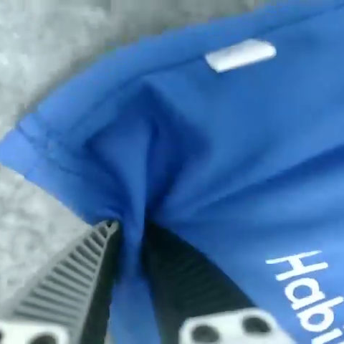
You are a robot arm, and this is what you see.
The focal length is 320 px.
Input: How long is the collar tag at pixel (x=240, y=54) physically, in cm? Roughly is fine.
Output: 2 cm
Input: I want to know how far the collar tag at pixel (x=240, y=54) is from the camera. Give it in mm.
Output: 116 mm
